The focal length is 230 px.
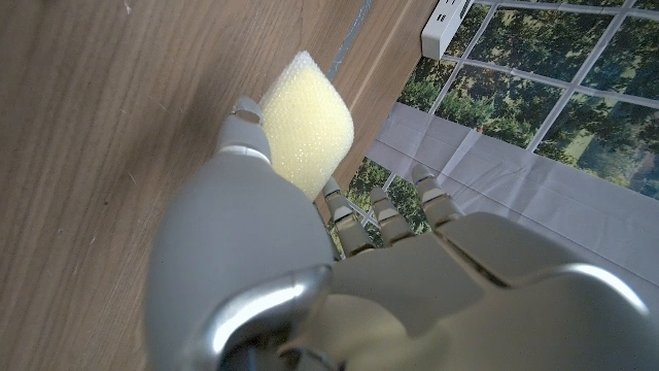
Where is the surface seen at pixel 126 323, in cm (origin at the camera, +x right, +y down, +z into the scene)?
(-24.7, 15.1, 28.6)

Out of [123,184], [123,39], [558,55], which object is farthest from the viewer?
[558,55]

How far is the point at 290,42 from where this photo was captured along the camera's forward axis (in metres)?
0.274

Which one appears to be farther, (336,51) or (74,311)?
(336,51)

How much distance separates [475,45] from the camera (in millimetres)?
519

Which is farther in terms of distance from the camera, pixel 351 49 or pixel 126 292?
pixel 351 49

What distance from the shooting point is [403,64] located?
513mm

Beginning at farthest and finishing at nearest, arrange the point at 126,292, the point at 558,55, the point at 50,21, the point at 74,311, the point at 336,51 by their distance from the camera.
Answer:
1. the point at 558,55
2. the point at 336,51
3. the point at 126,292
4. the point at 74,311
5. the point at 50,21

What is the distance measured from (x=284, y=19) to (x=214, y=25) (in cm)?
8.2

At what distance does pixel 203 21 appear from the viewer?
0.652ft

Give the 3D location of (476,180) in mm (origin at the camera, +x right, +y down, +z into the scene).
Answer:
(309, -20, 467)

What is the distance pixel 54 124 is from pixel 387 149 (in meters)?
0.541

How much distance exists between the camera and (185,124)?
8.98 inches

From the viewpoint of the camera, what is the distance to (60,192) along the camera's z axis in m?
0.182

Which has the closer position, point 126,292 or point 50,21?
point 50,21

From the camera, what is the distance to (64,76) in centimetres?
15.6

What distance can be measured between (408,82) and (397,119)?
0.093 m

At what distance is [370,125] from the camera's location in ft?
1.747

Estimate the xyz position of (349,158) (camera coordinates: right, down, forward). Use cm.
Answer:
(5.8, -7.1, 53.4)

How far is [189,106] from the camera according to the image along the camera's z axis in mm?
224

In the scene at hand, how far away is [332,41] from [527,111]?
0.406m

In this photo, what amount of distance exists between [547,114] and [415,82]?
266 mm

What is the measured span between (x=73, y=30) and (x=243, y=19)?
125mm
